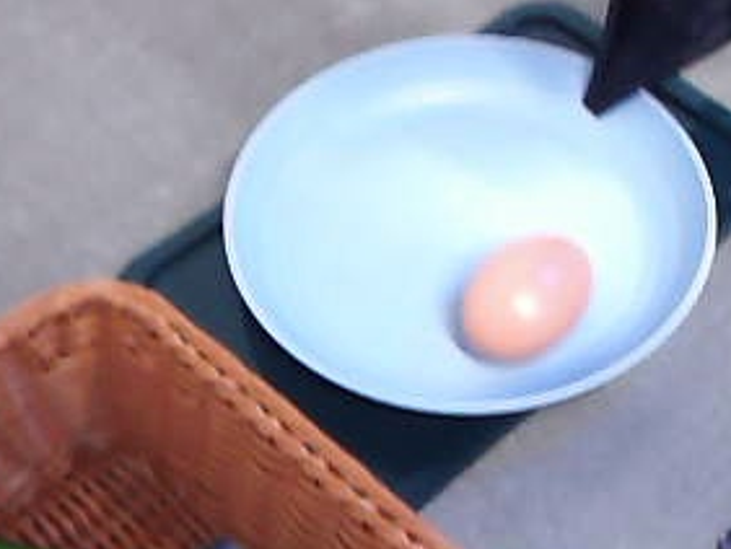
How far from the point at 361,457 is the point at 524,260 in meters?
0.100

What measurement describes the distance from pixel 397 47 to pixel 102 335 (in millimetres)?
204

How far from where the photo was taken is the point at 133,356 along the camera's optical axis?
0.432 meters

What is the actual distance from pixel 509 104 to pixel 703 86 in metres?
0.099

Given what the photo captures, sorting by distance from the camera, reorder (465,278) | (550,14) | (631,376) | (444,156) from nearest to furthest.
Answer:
(631,376) < (465,278) < (444,156) < (550,14)

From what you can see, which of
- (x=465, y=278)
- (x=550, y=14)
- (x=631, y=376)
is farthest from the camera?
(x=550, y=14)

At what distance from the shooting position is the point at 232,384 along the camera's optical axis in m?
0.404

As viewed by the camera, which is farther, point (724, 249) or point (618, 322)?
point (724, 249)

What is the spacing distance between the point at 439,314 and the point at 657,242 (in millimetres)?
99

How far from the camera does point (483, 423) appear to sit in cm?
45.8

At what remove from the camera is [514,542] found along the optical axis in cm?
43.1

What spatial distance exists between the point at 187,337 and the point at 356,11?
0.835 ft

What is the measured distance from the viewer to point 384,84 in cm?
55.1

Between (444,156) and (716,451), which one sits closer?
(716,451)

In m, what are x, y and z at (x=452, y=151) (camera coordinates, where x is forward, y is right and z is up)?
(0.544, 0.040, 0.057)

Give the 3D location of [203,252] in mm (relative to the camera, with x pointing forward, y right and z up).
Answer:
(520, -69, 9)

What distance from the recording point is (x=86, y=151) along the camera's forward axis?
0.563 m

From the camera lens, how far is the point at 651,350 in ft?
1.558

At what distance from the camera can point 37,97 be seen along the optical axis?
0.587 metres

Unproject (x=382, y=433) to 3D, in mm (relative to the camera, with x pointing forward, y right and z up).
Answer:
(457, 7, -62)

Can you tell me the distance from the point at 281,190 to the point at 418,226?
0.202ft

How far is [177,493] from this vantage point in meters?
0.441

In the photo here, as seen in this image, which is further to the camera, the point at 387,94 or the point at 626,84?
the point at 387,94
